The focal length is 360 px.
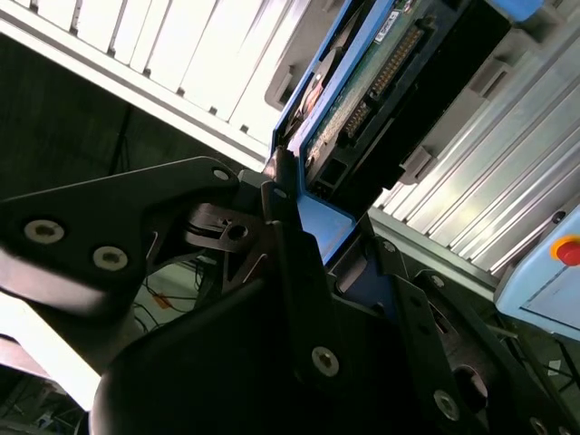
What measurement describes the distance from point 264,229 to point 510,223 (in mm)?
474

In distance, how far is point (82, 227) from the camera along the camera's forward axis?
71 millimetres

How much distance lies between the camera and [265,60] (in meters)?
0.374

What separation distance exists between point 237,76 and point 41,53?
0.207m

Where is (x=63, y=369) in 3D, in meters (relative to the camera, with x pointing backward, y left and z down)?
(-0.066, 0.042, 0.029)

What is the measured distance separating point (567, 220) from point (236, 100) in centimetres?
41.2

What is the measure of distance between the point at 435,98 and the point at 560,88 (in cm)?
37.3

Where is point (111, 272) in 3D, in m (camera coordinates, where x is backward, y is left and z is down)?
(-0.066, 0.033, 0.011)

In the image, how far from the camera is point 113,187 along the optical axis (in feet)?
0.278

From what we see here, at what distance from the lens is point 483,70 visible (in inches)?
14.22

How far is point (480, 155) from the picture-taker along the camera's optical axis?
0.420 m

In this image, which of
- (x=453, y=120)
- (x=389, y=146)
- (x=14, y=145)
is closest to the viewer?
(x=389, y=146)

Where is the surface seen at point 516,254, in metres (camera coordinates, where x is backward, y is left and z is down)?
(-0.492, -0.315, 0.054)

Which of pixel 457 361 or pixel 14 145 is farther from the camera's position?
pixel 14 145

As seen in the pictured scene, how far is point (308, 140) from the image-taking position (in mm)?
156

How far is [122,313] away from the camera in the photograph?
0.070 m

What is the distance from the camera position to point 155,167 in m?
0.098

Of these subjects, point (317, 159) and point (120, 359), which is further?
point (317, 159)

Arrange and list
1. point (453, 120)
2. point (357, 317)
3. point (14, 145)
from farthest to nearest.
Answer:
point (14, 145) > point (453, 120) > point (357, 317)

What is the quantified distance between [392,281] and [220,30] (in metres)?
0.345

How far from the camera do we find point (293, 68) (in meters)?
0.369

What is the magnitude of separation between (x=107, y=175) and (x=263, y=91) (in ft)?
3.857

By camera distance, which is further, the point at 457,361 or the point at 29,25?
the point at 29,25
